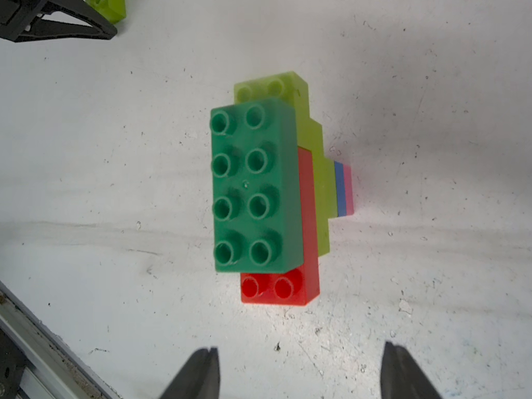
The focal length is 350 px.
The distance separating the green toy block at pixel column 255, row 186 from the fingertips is 0.064 meters.
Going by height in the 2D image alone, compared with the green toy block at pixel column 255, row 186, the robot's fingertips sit lower.
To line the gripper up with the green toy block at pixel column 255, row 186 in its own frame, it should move 0.018 meters left and 0.020 meters up.
